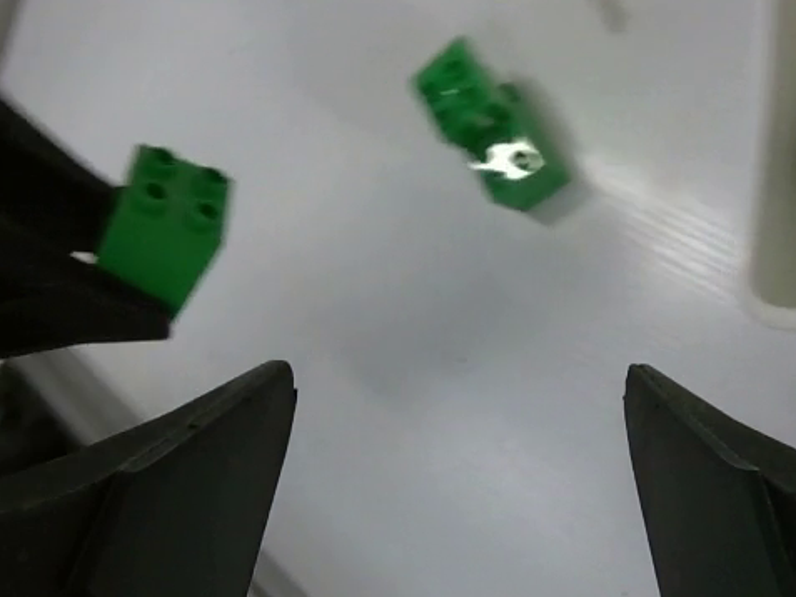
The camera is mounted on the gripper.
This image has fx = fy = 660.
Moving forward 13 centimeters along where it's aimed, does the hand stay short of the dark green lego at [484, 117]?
Yes

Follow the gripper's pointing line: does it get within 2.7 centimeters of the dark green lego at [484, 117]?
No

